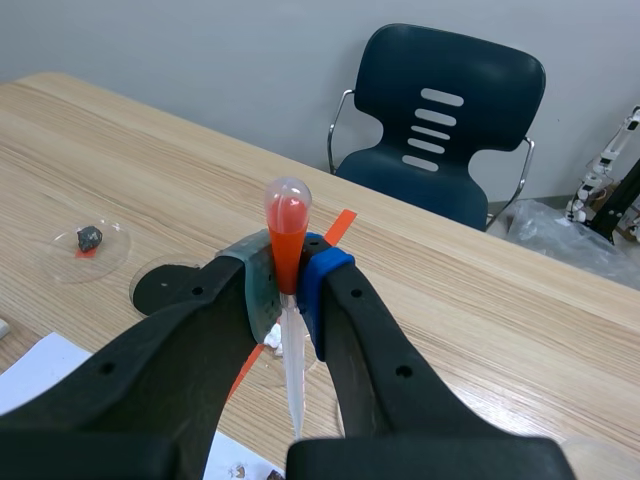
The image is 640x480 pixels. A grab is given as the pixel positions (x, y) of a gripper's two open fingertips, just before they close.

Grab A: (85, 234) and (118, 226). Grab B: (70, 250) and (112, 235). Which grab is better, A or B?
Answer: B

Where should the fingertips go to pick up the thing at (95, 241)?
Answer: [[69, 256], [110, 228]]

